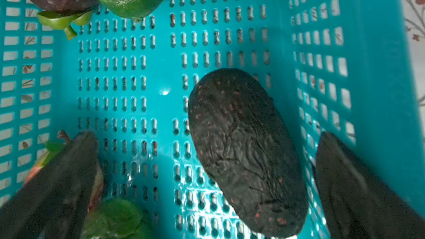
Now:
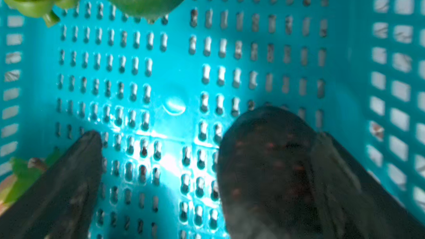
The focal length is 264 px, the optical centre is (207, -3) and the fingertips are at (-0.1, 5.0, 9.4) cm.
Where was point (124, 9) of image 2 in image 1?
[116, 11]
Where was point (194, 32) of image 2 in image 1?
[173, 30]
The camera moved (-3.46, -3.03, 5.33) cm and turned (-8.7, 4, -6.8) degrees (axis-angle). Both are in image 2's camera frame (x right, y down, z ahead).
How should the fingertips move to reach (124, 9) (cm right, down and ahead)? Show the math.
Same point in image 1: (116, 11)
Lens distortion: small
Without the rotation = (116, 11) rotated by (8.7, -4, 6.8) degrees = (96, -42)
Parallax in y = -42 - 9 = -51 px
Pixels from centre = -42 - (-3) = -39 px
Depth = (focal length × move down - pixels from centre × move ahead) / parallax = (264 × (-3.03) - (-39) × 5.33) / (-51) = (-799.92 - (-207.87)) / (-51) = -592.05 / (-51) = 11.6 cm
Right of the camera = (x - centre x) × depth / focal length = (124 - 207) × 11.6 / 264 = -3.6 cm
Down from the camera = (y - centre y) × depth / focal length = (9 - (-3)) × 11.6 / 264 = 0.5 cm
Offset = (right, down, depth) - fingertips = (-3.6, 0.5, 11.6) - (-0.1, 5.0, 9.4) = (-3.5, -4.5, 2.2) cm
Would the fingertips close on that exact spot? no
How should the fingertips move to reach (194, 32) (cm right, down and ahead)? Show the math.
Same point in image 1: (173, 30)
Lens distortion: small
Without the rotation = (173, 30) rotated by (8.7, -4, 6.8) degrees = (153, -15)
Parallax in y = -15 - 32 = -47 px
Pixels from centre = -15 - (-3) = -12 px
Depth = (focal length × move down - pixels from centre × move ahead) / parallax = (264 × (-3.03) - (-12) × 5.33) / (-47) = (-799.92 - (-63.96)) / (-47) = -735.96 / (-47) = 15.7 cm
Right of the camera = (x - centre x) × depth / focal length = (194 - 207) × 15.7 / 264 = -0.8 cm
Down from the camera = (y - centre y) × depth / focal length = (32 - (-3)) × 15.7 / 264 = 2.1 cm
Offset = (right, down, depth) - fingertips = (-0.8, 2.1, 15.7) - (-0.1, 5.0, 9.4) = (-0.7, -2.9, 6.3) cm
Would the fingertips close on that exact spot? no
